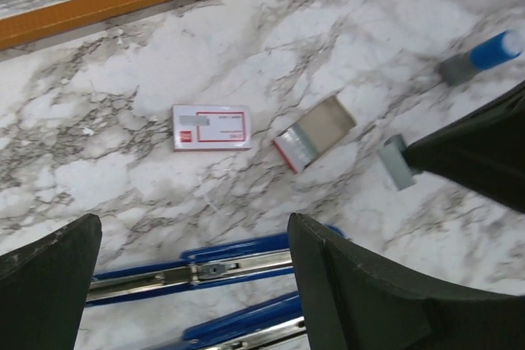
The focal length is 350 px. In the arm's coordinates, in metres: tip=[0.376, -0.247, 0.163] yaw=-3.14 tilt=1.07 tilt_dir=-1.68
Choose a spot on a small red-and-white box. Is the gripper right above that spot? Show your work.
Small red-and-white box: at (212, 127)
Where the gripper would land: (167, 231)
Gap right in the image ≈ 0.036 m
Gap up in the image ≈ 0.089 m
Image right, in the arm's axes = (cos(yaw), sin(yaw)) = (cos(-3.14), sin(-3.14)) = (-1.000, -0.002)
Image up, in the arm's axes = (-sin(yaw), cos(yaw)) = (0.002, -1.000)
Move = gap right · image right + gap up · image up = 0.036 · (-1.000, -0.002) + 0.089 · (0.002, -1.000) = (-0.036, -0.089) m
Target = tip + move = (0.376, -0.247) + (-0.036, -0.089) = (0.340, -0.336) m
Length of the move = √((-0.036)² + (-0.089)²) = 0.096 m
Lined up (within 0.02 m)? 0.096 ≥ 0.02, so no
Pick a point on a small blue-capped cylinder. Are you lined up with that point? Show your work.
Small blue-capped cylinder: at (502, 49)
Where the gripper would land: (167, 231)
Gap right in the image ≈ 0.301 m
Gap up in the image ≈ 0.167 m
Image right, in the arm's axes = (cos(yaw), sin(yaw)) = (cos(-3.14), sin(-3.14)) = (-1.000, -0.002)
Image up, in the arm's axes = (-sin(yaw), cos(yaw)) = (0.002, -1.000)
Move = gap right · image right + gap up · image up = 0.301 · (-1.000, -0.002) + 0.167 · (0.002, -1.000) = (-0.301, -0.168) m
Target = tip + move = (0.376, -0.247) + (-0.301, -0.168) = (0.075, -0.415) m
Length of the move = √((-0.301)² + (-0.168)²) = 0.345 m
Lined up (within 0.02 m)? 0.345 ≥ 0.02, so no
